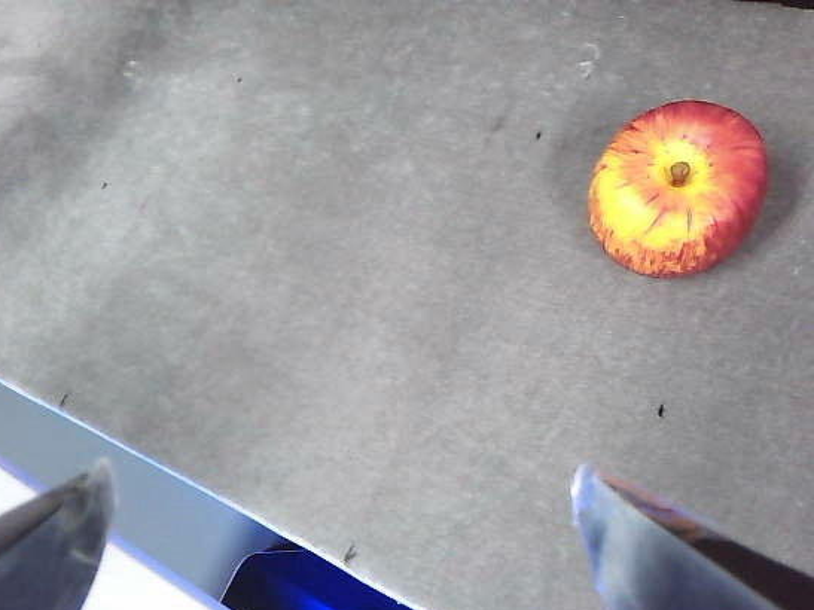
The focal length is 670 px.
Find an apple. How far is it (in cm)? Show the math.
Position in the image: (680, 179)
Edges: (611, 143), (746, 233)
Size in pixels = sqrt((746 - 611)^2 + (233 - 143)^2) = 162 px
Actual size ≈ 6.6 cm
Distance = focal length * actual size / size in pixels = 670 * 6.6 / 162 = 27.3 cm
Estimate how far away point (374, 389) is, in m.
0.36
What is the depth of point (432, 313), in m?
0.36
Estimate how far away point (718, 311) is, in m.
0.31
